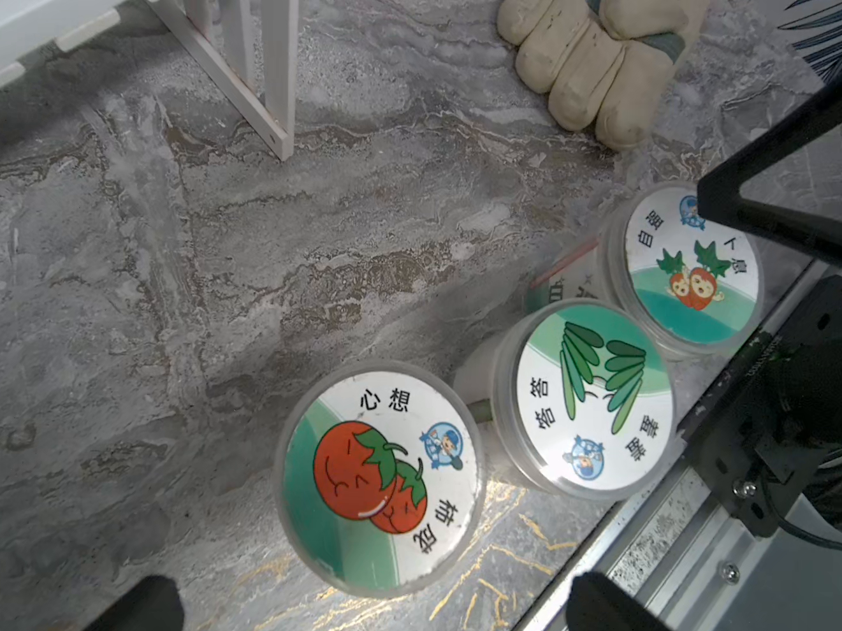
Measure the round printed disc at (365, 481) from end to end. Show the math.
Actual size ~ 7.6 cm
Edges: (281, 479), (481, 486)
Size in the image = sqrt((481 - 281)**2 + (486 - 479)**2) = 200 px
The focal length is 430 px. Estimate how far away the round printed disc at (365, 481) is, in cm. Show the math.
Distance = focal length * actual size / size in the image = 430 * 7.6 / 200 = 16.3 cm
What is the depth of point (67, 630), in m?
0.206
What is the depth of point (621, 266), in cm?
20.2
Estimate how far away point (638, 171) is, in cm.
32.1
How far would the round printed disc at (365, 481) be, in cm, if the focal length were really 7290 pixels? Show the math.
Distance = focal length * actual size / size in the image = 7290 * 7.6 / 200 = 277.0 cm
